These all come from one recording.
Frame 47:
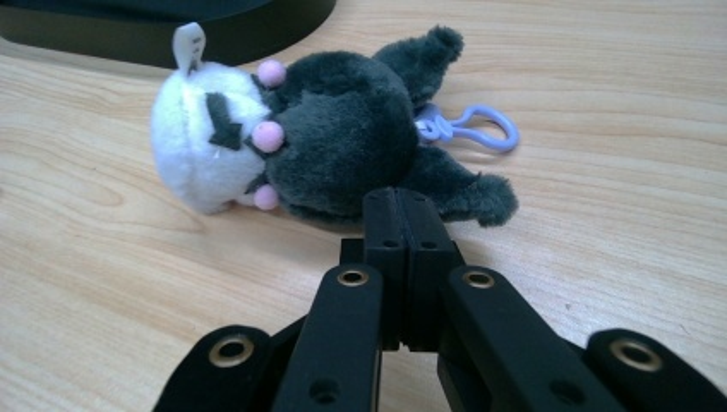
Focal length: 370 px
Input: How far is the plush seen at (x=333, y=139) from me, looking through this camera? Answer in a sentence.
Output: Seen from the camera, the plush seen at (x=333, y=139) lies at a depth of 124 millimeters.
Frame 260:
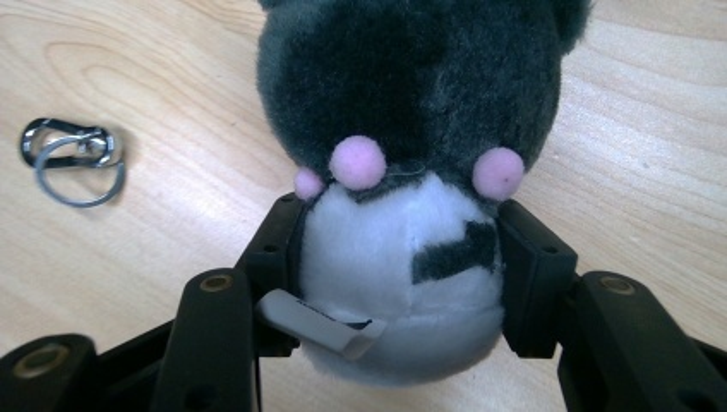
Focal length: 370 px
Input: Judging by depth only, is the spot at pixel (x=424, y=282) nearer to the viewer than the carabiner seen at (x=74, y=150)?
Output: Yes.
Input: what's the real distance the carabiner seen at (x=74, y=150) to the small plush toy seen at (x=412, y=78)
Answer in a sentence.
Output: The carabiner seen at (x=74, y=150) and the small plush toy seen at (x=412, y=78) sit about 173 millimeters from each other.
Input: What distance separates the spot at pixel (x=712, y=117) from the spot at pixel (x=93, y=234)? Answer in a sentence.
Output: The distance from the spot at pixel (x=712, y=117) to the spot at pixel (x=93, y=234) is 257 millimeters.
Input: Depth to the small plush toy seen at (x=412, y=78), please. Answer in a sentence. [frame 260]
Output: Relative to the camera, the small plush toy seen at (x=412, y=78) sits at a depth of 60 millimeters.
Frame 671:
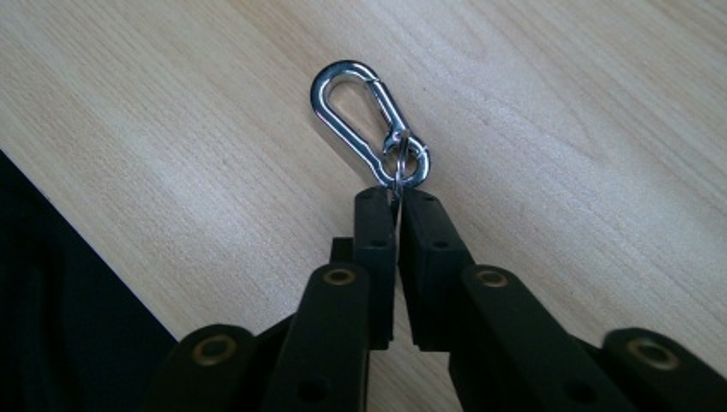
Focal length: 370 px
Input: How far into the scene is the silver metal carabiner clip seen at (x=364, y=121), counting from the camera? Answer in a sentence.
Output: From the lens, the silver metal carabiner clip seen at (x=364, y=121) is about 122 millimeters away.
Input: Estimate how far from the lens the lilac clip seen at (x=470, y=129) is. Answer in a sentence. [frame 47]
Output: The camera depth at the lilac clip seen at (x=470, y=129) is 169 millimeters.
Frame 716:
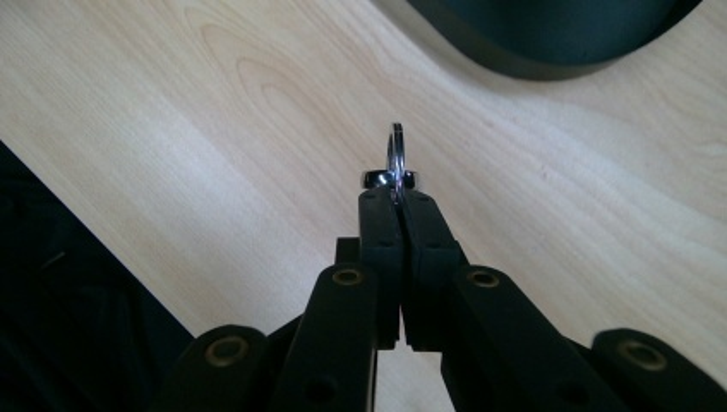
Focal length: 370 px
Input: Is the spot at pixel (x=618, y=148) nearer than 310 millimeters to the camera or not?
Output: Yes.
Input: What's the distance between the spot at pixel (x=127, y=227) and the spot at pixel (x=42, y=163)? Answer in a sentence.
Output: The spot at pixel (x=42, y=163) lies at a distance from the spot at pixel (x=127, y=227) of about 68 millimeters.
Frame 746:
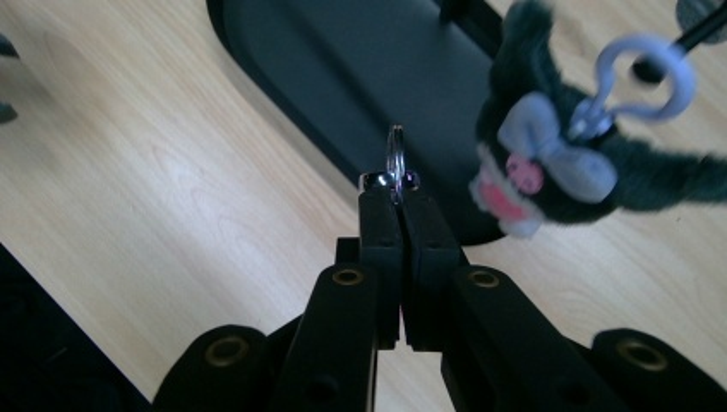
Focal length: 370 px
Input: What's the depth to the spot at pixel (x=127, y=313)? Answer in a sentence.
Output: The spot at pixel (x=127, y=313) has a depth from the camera of 287 millimeters.
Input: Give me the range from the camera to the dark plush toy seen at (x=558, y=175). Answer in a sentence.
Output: From the look of it, the dark plush toy seen at (x=558, y=175) is 149 millimeters from the camera.
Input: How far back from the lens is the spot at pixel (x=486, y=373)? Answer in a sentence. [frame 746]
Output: The distance between the lens and the spot at pixel (x=486, y=373) is 59 millimeters.
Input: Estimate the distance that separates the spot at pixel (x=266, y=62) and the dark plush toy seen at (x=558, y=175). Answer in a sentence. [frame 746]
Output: The 3D distance between the spot at pixel (x=266, y=62) and the dark plush toy seen at (x=558, y=175) comes to 229 millimeters.
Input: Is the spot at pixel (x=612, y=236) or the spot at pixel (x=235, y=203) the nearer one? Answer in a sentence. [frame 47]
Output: Of the spot at pixel (x=612, y=236) and the spot at pixel (x=235, y=203), the lower depth value goes to the spot at pixel (x=612, y=236).
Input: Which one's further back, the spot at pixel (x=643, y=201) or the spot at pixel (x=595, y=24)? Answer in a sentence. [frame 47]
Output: Ranking the spot at pixel (x=643, y=201) and the spot at pixel (x=595, y=24) by depth, the farther comes out as the spot at pixel (x=595, y=24).
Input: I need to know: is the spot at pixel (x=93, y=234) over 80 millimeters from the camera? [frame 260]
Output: Yes.
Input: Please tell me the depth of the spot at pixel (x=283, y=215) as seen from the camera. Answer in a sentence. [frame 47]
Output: The spot at pixel (x=283, y=215) is at a depth of 159 millimeters.
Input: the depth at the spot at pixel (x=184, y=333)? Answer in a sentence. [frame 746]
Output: From the lens, the spot at pixel (x=184, y=333) is about 286 millimeters away.
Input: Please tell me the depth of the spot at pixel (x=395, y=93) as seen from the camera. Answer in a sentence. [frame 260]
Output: In camera coordinates, the spot at pixel (x=395, y=93) has a depth of 61 millimeters.
